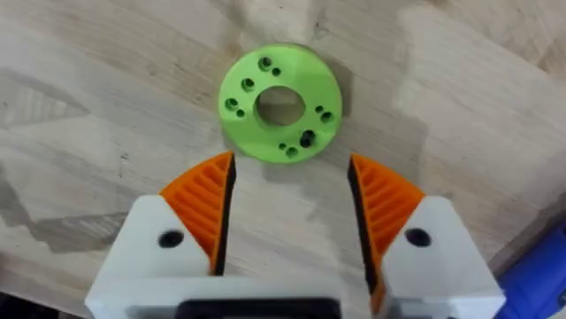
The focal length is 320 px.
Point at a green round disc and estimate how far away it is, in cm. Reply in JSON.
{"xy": [281, 65], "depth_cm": 21.3}
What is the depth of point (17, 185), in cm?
29.3
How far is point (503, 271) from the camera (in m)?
0.32
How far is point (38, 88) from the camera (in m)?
0.25
